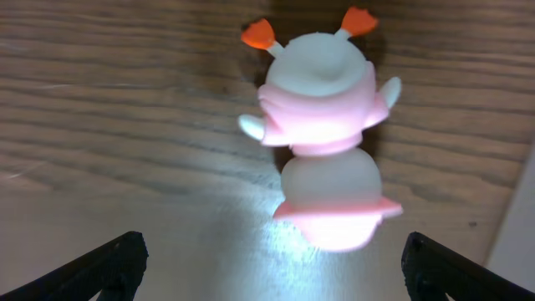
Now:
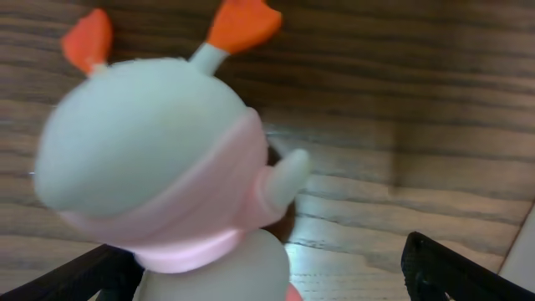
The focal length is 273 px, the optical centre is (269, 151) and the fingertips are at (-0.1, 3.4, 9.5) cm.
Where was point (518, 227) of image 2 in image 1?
[520, 164]
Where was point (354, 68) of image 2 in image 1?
[406, 52]
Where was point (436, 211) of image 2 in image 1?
[463, 152]
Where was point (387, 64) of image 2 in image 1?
[427, 49]
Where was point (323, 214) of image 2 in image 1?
[383, 153]
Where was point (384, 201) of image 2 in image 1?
[424, 143]
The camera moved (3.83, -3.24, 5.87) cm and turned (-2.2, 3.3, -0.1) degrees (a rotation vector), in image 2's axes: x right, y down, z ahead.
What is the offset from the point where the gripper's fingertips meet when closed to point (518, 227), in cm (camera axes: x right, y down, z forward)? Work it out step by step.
Same point in image 1: (520, 164)
Lens distortion: small
Corrected for the turn = (520, 164) rotated by (2.2, -3.3, 0.1) degrees = (492, 154)
Parallax in y = 154 - 227 = -73 px
Pixels from centre = 154 - 151 = 3 px
Depth = (focal length × move down - pixels from centre × move ahead) / parallax = (273 × (-3.24) - 3 × 5.87) / (-73) = (-884.52 - 17.61) / (-73) = -902.13 / (-73) = 12.4 cm
Right of the camera ≈ 11.5 cm
Down from the camera ≈ 3.5 cm
Offset = (right, down, depth) - fingertips = (11.5, 3.5, 12.4) - (-0.1, 3.4, 9.5) = (11.6, 0.1, 2.9) cm
Would the fingertips close on that exact spot? no
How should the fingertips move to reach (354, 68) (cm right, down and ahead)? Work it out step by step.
Same point in image 1: (406, 52)
Lens distortion: small
Corrected for the turn = (406, 52) rotated by (2.2, -3.3, 0.1) degrees = (389, 43)
Parallax in x = 389 - 354 = 35 px
Pixels from centre = 389 - 269 = 120 px
Depth = (focal length × move right - pixels from centre × move ahead) / parallax = (273 × 3.83 - 120 × 5.87) / 35 = (1045.59 - 704.4) / 35 = 341.19 / 35 = 9.7 cm
Right of the camera = (x - centre x) × depth / focal length = (354 - 269) × 9.7 / 273 = 3.0 cm
Down from the camera = (y - centre y) × depth / focal length = (68 - 151) × 9.7 / 273 = -2.9 cm
Offset = (right, down, depth) - fingertips = (3.0, -2.9, 9.7) - (-0.1, 3.4, 9.5) = (3.1, -6.3, 0.2) cm
Would the fingertips close on that exact spot? no
